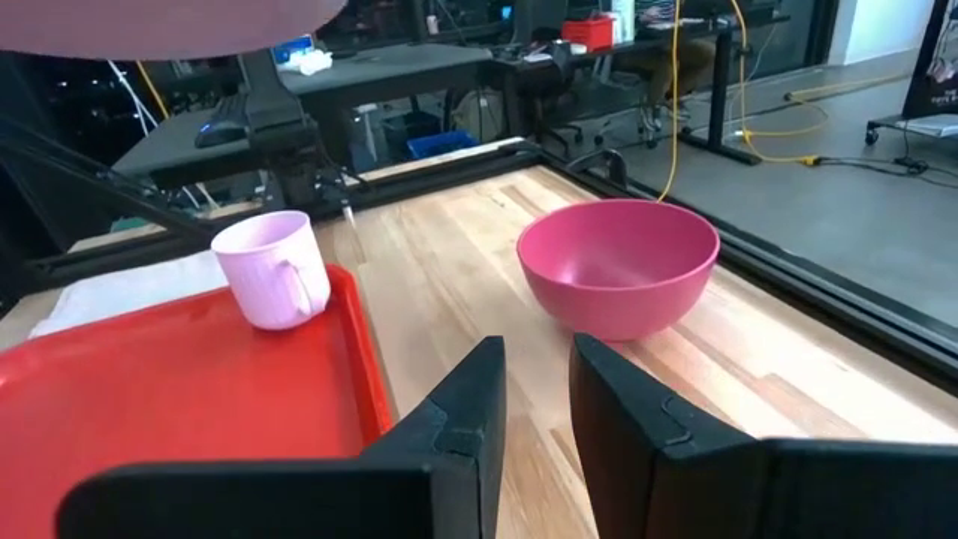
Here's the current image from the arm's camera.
OK, so which way does the pink cup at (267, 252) need to be slid to line up with the gripper, left or right in this view? right
Moving the dark pink bowl at (617, 255) horizontally to reach the pink cup: right or left? left
